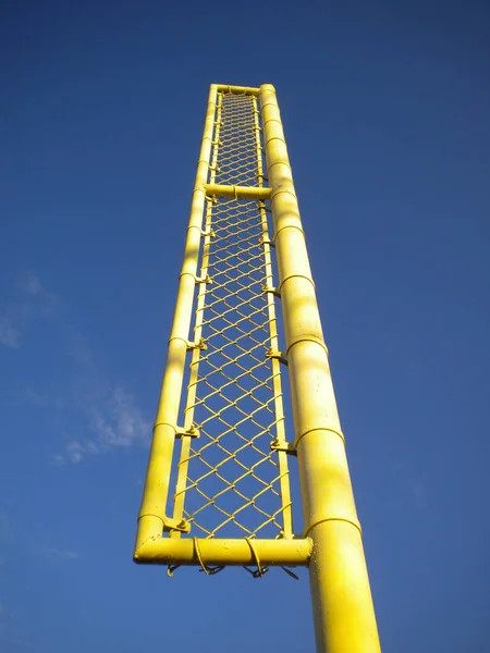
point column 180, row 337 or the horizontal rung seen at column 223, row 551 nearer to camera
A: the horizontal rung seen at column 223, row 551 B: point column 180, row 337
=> A
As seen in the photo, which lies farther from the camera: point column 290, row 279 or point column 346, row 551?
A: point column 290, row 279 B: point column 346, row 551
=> A
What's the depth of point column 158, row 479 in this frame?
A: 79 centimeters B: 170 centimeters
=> B
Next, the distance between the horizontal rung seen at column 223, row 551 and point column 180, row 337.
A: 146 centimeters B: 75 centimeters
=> B
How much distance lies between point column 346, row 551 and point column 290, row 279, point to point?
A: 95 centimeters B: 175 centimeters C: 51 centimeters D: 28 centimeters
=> A
